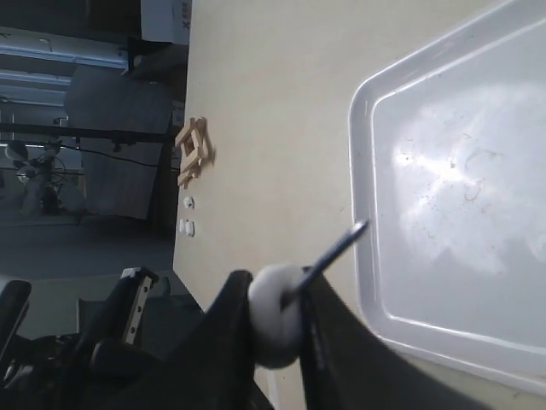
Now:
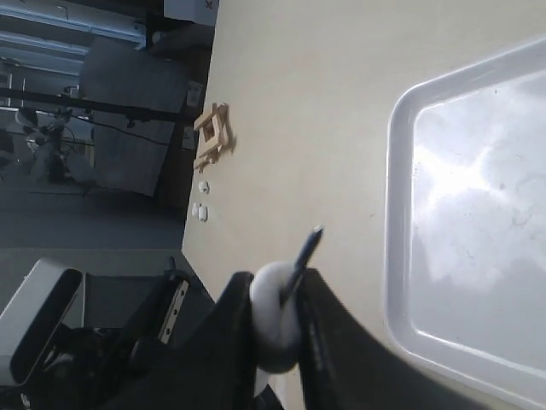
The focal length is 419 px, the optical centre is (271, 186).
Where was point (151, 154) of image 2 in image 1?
[140, 176]
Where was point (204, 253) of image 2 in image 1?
[194, 267]
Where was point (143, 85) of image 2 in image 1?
[128, 109]
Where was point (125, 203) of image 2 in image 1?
[119, 228]
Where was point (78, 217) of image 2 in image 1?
[71, 246]
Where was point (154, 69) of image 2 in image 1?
[138, 93]
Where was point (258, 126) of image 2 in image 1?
[234, 136]
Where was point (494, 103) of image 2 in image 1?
[439, 87]
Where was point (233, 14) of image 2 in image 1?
[204, 30]
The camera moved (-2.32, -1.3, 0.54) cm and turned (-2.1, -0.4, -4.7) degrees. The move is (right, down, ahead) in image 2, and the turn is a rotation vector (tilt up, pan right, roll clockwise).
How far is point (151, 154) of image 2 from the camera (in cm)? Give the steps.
In image 1: (140, 176)
Lens distortion: small
With the camera's turn undone = (140, 176) rotated by (2.1, 0.4, 4.7) degrees = (145, 150)
Parallax in x = 145 − 151 = -6 px, too small to triangulate
Depth by eye ≈ 174.2 cm
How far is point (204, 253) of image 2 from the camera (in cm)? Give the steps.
In image 1: (194, 267)
Lens distortion: small
With the camera's turn undone = (194, 267) rotated by (2.1, 0.4, 4.7) degrees = (192, 245)
Parallax in x = 192 − 204 = -12 px
Pixels from centre = 192 − 271 = -79 px
Depth = (focal length × move right − pixels from centre × move ahead) / parallax = (419 × (-2.32) − (-79) × 0.54) / (-12) = (-972.08 − (-42.66)) / (-12) = -929.42 / (-12) = 77.5 cm
